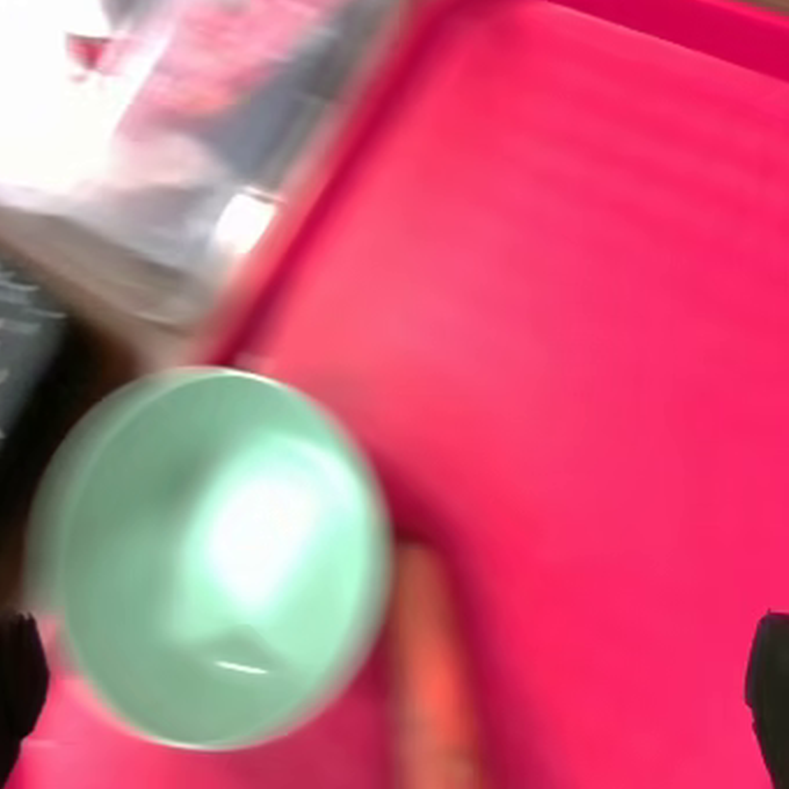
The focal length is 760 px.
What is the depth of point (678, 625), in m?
0.243
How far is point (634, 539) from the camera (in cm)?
25.2
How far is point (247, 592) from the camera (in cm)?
28.0
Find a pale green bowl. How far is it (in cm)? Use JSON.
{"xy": [210, 527], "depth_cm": 28.9}
